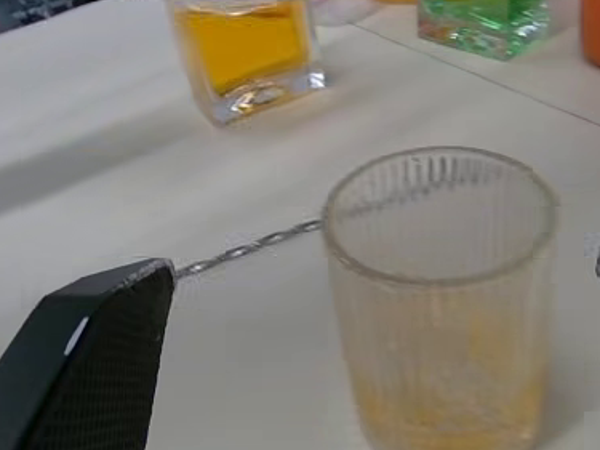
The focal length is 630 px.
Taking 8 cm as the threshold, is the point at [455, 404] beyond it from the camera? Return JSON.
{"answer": true}
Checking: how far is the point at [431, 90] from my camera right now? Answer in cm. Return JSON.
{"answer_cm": 44.1}
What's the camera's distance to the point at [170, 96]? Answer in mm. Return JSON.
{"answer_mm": 497}
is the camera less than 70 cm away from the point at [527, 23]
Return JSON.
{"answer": true}
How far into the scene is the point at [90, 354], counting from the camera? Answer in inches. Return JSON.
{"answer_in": 2.8}
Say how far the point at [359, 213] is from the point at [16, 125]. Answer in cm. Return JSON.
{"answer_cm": 39.0}
